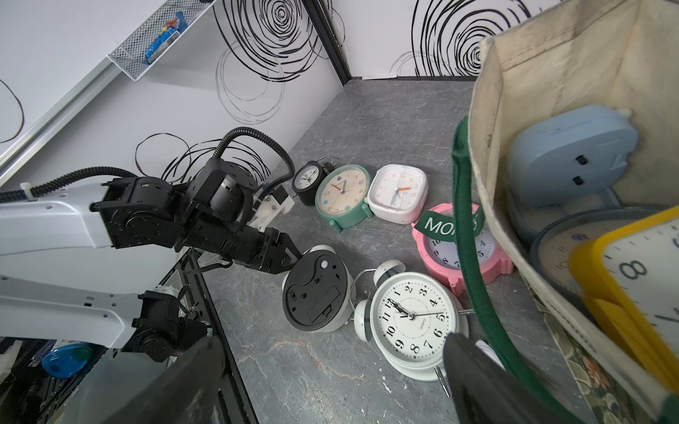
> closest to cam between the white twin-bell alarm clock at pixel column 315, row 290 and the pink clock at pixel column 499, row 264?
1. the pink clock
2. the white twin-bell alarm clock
1.
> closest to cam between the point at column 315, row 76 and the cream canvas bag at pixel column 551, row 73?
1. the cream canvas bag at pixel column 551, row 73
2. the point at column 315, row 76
1.
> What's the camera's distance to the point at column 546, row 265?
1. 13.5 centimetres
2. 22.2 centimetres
2.
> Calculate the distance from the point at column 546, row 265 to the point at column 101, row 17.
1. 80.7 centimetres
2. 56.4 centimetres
1.
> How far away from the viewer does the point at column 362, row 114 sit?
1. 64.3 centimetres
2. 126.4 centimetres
1.
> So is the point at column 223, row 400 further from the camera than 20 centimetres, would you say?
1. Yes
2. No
1.
